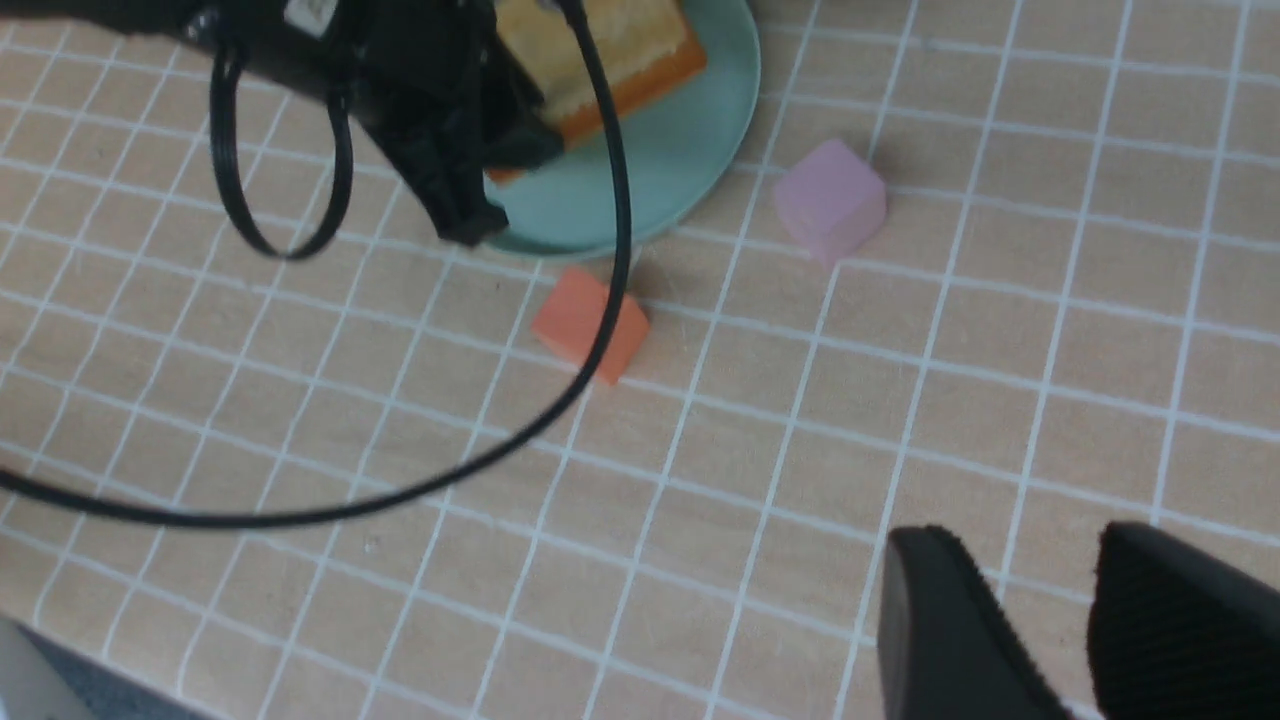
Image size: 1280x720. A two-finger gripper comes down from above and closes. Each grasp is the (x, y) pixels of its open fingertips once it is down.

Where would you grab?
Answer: [[771, 180], [882, 265]]

